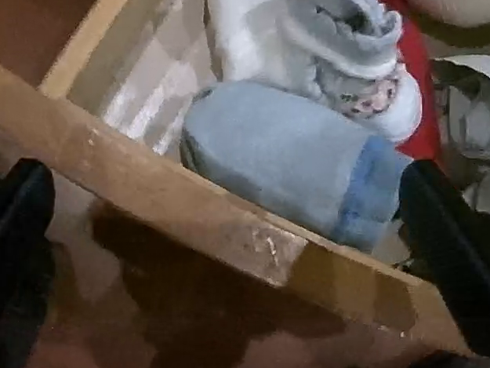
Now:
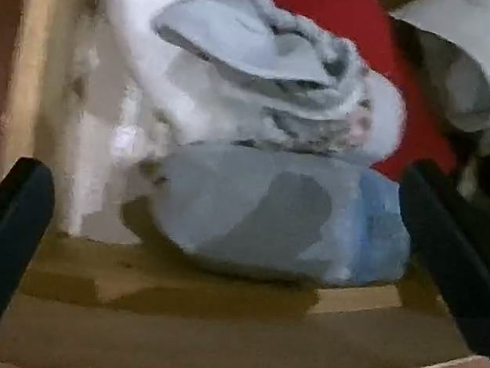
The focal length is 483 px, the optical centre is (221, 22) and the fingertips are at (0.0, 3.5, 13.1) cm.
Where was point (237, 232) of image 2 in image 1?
[249, 148]
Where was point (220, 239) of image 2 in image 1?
[233, 149]
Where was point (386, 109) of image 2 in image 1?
[409, 97]
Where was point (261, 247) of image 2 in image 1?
[265, 164]
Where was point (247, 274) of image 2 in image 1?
[249, 188]
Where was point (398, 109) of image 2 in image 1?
[418, 107]
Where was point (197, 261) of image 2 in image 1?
[209, 166]
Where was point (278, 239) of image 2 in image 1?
[283, 162]
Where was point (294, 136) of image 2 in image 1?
[327, 95]
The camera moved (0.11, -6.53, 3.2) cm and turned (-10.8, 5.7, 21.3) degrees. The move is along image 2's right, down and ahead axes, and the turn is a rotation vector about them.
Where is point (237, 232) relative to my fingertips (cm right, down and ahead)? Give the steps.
Match in image 1: (249, 148)
Lens distortion: significant, but it mostly cancels in the depth
Without the rotation = (249, 148) rotated by (10.8, -5.7, -21.3) degrees = (228, 47)
Shift in y = 47 − 232 = -185 px
Pixels from centre = 47 − 22 = 25 px
Depth = (focal length × move down − pixels from centre × move ahead) ÷ shift = (483 × (-6.53) − 25 × 3.2) ÷ (-185) = (-3153.99 − 80) ÷ (-185) = -3233.99 ÷ (-185) = 17.5 cm
Right of the camera ≈ 0.6 cm
Down from the camera ≈ 8.2 cm
Offset = (right, down, depth) − fingertips = (0.6, 8.2, 17.5) − (0.0, 3.5, 13.1) = (0.6, 4.7, 4.4) cm
Between the fingers? no
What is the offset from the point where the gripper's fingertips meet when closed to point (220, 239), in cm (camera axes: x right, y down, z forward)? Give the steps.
Match in image 1: (233, 149)
Lens distortion: significant, but it mostly cancels in the depth
Without the rotation = (233, 149) rotated by (10.8, -5.7, -21.3) degrees = (214, 53)
Shift in y = 53 − 239 = -186 px
Pixels from centre = 53 − 22 = 31 px
Depth = (focal length × move down − pixels from centre × move ahead) ÷ shift = (483 × (-6.53) − 31 × 3.2) ÷ (-186) = (-3153.99 − 99.2) ÷ (-186) = -3253.19 ÷ (-186) = 17.5 cm
Right of the camera ≈ 0.0 cm
Down from the camera ≈ 8.5 cm
Offset = (right, down, depth) − fingertips = (0.0, 8.5, 17.5) − (0.0, 3.5, 13.1) = (0.0, 5.0, 4.4) cm
Between the fingers? no
